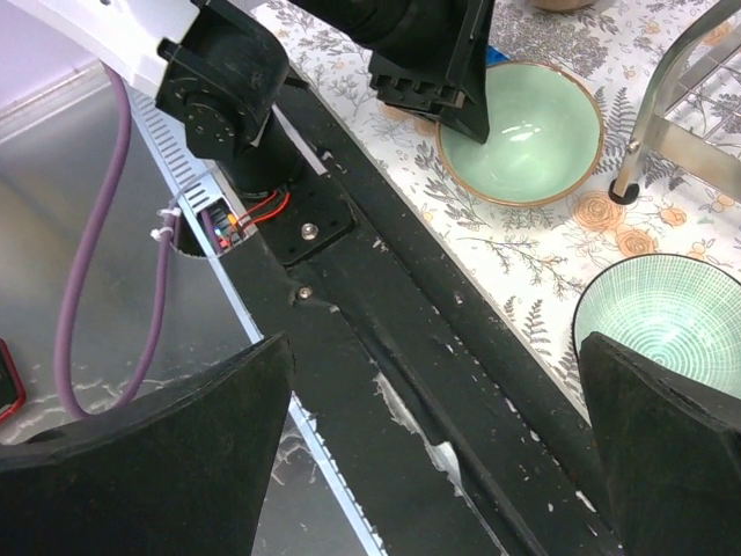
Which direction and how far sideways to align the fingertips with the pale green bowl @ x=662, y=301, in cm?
My estimate is 14.7 centimetres to the right.
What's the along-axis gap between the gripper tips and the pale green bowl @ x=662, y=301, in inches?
About 4.6 inches along the axis.
